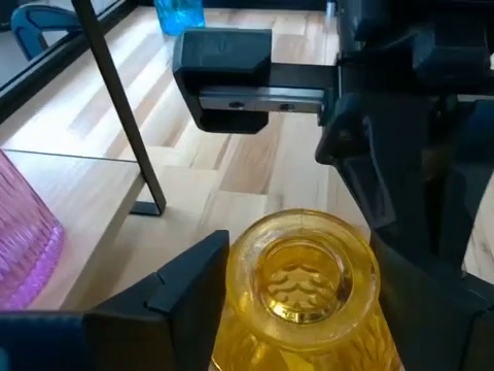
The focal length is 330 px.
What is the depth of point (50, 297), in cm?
15.4
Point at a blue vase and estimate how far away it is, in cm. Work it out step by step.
Location: (174, 19)
Endpoints: (159, 18), (204, 18)
Apparent size = 204 − 159 = 45 px
Physical size ≈ 6.1 cm
Depth = focal length × physical size ÷ apparent size = 330 × 6.1 ÷ 45 = 44.7 cm
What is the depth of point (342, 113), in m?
0.112
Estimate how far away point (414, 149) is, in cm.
11.1
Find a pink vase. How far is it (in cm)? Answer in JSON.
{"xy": [2, 232], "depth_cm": 13.8}
